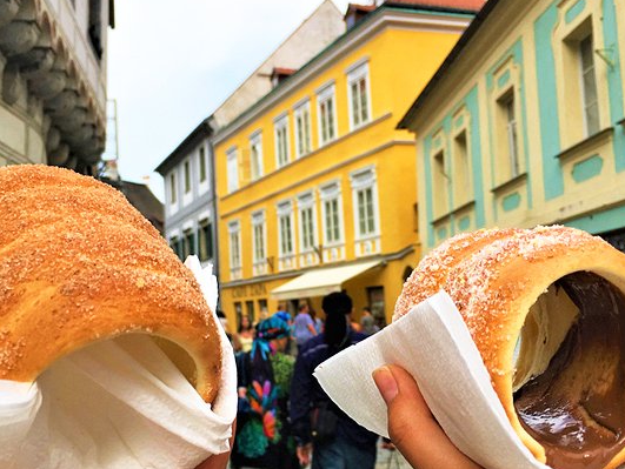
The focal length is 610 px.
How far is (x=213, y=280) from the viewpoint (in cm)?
175

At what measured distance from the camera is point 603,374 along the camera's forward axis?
134 cm

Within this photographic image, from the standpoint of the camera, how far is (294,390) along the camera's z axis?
480cm

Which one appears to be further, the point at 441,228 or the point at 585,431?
the point at 441,228

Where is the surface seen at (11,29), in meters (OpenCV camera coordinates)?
(-2.70, -1.83, 5.44)

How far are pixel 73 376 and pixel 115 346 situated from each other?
0.11 metres

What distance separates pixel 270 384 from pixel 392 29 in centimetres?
1582

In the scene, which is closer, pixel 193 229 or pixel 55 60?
pixel 55 60

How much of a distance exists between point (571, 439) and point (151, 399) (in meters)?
0.86

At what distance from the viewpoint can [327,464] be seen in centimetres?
490

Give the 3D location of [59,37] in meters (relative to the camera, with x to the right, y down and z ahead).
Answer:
(-2.70, -2.11, 6.49)

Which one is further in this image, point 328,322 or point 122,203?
point 328,322

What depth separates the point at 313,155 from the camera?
22.5m

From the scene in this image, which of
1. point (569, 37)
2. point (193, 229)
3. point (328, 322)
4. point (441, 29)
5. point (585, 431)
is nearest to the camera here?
point (585, 431)

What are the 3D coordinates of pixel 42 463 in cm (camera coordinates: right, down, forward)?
(-47, 40, 105)

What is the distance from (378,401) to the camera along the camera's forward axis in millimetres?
1453

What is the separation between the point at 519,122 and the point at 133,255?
9745 millimetres

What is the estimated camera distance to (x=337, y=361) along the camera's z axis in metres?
1.48

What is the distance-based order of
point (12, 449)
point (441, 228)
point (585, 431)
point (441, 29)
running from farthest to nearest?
point (441, 29) → point (441, 228) → point (585, 431) → point (12, 449)

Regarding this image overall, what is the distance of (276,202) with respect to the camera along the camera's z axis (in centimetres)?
2490

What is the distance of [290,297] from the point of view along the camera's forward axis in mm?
21154

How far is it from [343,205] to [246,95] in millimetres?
11100

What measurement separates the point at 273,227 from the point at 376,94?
794 cm
